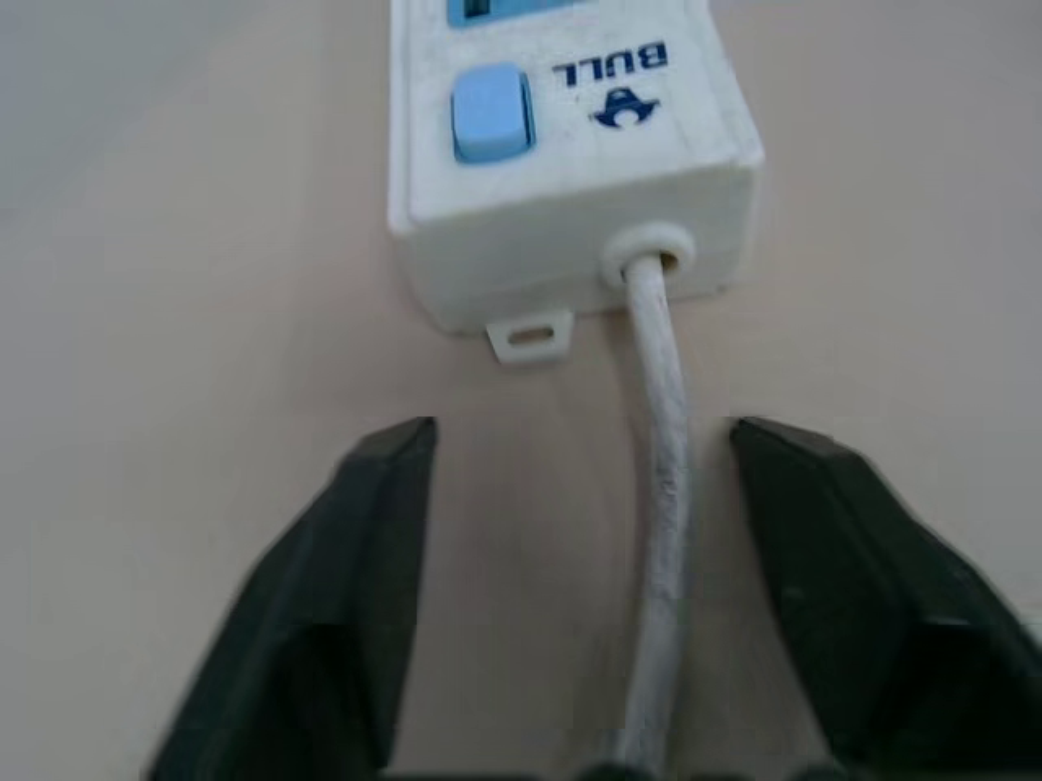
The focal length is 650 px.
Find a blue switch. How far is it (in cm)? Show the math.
Location: (489, 113)
Edges: (452, 117), (528, 110)
Span in pixels = √((528 - 452)² + (117 - 110)²) = 76 px
Physical span ≈ 1.2 cm
Depth = focal length × physical span / span in pixels = 650 × 1.2 / 76 = 10.3 cm
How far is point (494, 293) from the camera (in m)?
0.114
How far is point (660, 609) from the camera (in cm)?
9.1
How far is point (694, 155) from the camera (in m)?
0.096
